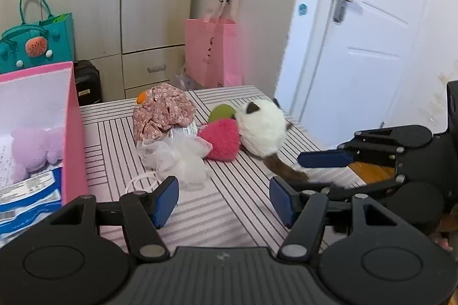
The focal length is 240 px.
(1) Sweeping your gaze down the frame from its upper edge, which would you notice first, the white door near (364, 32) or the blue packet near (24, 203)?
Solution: the white door
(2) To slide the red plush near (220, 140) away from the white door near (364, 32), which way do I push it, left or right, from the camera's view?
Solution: left
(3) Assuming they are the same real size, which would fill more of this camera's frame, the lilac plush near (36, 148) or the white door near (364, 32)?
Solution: the lilac plush
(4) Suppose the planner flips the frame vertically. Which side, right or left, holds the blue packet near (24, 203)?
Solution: left
